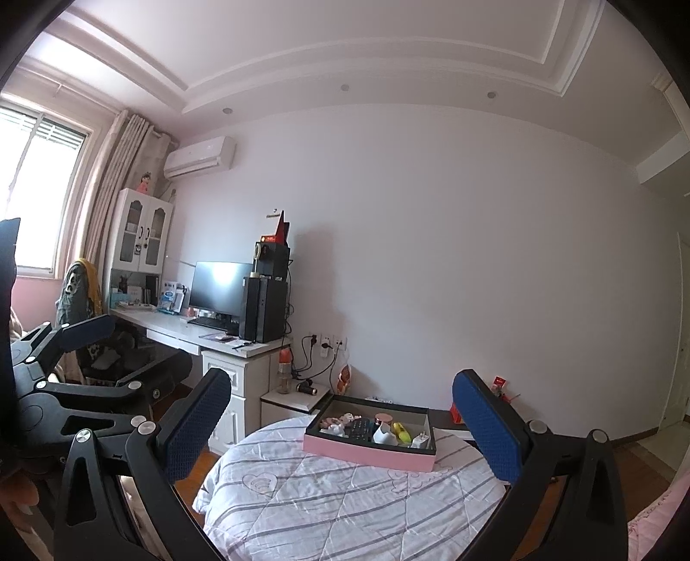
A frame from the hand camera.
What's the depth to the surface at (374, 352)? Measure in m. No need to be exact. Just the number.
1.6
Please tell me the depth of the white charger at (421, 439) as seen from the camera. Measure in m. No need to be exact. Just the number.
0.5
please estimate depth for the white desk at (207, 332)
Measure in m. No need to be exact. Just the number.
1.5
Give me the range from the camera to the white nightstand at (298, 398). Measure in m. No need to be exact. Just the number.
1.4
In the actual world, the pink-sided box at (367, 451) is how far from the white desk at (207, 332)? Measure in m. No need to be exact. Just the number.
1.3
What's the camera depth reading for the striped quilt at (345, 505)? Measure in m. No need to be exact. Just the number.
0.3
